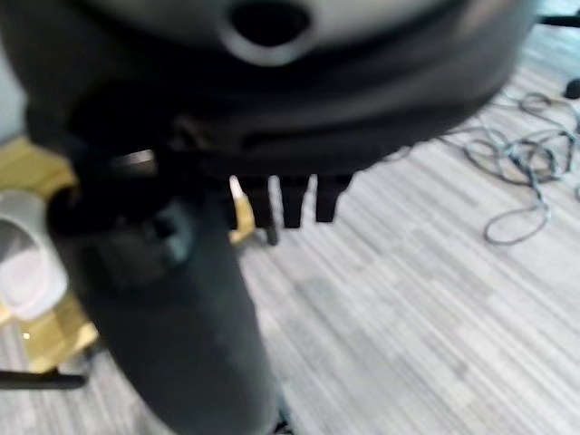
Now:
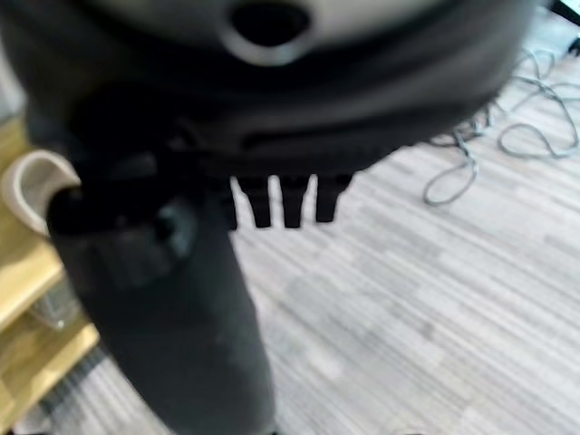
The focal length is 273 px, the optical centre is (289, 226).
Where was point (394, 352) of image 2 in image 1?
[422, 382]
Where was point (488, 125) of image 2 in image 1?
[567, 170]
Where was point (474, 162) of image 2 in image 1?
[546, 208]
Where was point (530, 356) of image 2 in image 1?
[562, 420]
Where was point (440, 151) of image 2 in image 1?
[511, 188]
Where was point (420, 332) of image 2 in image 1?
[454, 369]
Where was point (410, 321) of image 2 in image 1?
[445, 356]
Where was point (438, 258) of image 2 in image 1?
[486, 299]
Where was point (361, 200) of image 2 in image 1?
[415, 222]
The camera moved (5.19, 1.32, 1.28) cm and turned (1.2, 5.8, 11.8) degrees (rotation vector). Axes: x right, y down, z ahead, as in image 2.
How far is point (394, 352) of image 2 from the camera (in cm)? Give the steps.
In image 1: (422, 382)
Lens distortion: small
Without the rotation = (422, 382) rotated by (-1.2, -5.8, -11.8) degrees = (419, 355)
Parallax in x = 419 − 394 = 25 px
Pixels from centre = 419 − 289 = 130 px
Depth = (focal length × move right − pixels from centre × move ahead) ÷ parallax = (273 × 5.19 − 130 × 1.28) ÷ 25 = (1416.87 − 166.4) ÷ 25 = 1250.47 ÷ 25 = 50.0 cm
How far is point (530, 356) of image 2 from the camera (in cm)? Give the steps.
In image 1: (562, 420)
Lens distortion: too large to triangulate
Depth by eye ≈ 48.5 cm
